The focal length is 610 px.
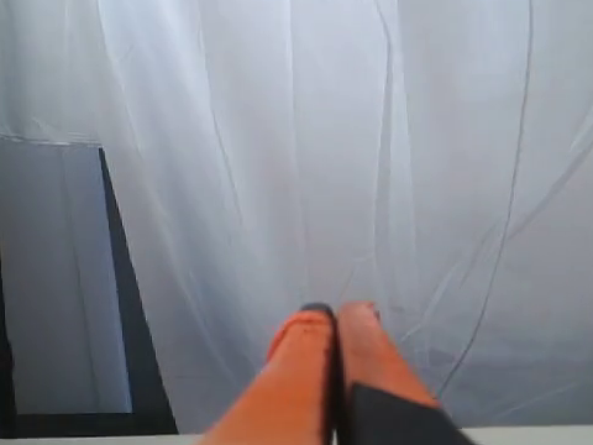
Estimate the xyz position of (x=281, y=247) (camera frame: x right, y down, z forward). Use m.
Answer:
(-0.021, 0.034, 0.839)

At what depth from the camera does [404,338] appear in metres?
0.873

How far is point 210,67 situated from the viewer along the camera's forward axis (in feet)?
2.502

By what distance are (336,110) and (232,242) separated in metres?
0.231

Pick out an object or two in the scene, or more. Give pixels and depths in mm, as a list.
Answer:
- white curtain [494,100]: 749 mm

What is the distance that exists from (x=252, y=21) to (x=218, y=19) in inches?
1.67

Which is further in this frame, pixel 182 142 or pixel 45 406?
pixel 45 406

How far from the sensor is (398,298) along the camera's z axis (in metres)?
0.854

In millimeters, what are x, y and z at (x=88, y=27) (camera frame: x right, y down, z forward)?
(-258, -243, 765)

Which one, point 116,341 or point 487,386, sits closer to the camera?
point 487,386

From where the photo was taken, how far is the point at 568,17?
2.322ft

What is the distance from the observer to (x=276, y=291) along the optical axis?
86.3cm

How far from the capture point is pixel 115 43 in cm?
76.7

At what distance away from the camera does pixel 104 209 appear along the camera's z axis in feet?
3.088

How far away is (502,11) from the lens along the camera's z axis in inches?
27.98

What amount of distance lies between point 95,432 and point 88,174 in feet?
1.459

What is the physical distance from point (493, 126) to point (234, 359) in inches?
19.54

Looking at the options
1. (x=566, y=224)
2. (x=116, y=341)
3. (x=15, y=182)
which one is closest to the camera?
(x=566, y=224)
